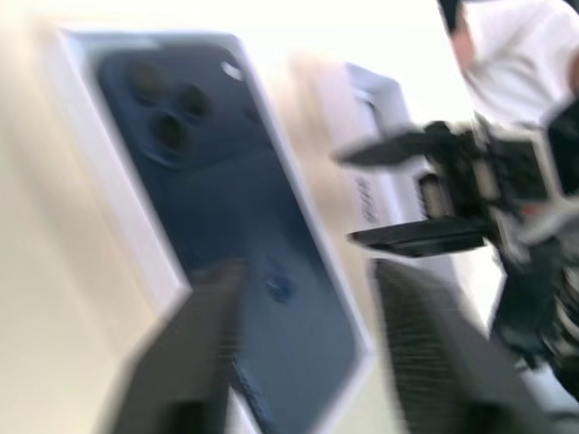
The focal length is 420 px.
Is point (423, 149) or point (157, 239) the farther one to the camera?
point (423, 149)

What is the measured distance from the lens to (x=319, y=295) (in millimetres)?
212

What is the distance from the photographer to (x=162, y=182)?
148mm

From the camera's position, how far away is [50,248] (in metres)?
0.13

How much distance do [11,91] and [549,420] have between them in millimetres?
162

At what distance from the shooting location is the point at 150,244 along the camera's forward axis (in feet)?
0.47

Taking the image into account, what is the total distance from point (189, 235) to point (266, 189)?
0.172ft

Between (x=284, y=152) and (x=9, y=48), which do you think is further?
(x=284, y=152)

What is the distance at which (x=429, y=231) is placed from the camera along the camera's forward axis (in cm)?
21.8

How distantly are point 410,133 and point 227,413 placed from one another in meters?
0.20

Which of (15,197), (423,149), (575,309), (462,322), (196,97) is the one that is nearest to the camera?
(462,322)

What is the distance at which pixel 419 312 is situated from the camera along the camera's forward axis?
75mm

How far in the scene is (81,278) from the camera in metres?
0.14

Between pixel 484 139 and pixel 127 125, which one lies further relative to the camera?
pixel 484 139

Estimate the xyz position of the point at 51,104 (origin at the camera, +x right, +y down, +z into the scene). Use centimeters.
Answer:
(-8.3, -3.9, 14.3)

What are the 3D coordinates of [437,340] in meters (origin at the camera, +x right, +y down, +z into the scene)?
(0.024, 0.020, 0.068)

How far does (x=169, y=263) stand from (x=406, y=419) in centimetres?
9.4

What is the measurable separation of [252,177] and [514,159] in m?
0.13

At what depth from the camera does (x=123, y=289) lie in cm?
14.6

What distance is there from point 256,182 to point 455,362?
0.14m

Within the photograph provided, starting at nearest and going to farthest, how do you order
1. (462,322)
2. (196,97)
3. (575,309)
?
(462,322) < (196,97) < (575,309)

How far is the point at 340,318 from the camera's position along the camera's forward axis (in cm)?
22.0

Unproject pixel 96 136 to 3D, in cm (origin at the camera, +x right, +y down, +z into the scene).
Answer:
(-6.5, -2.7, 14.0)
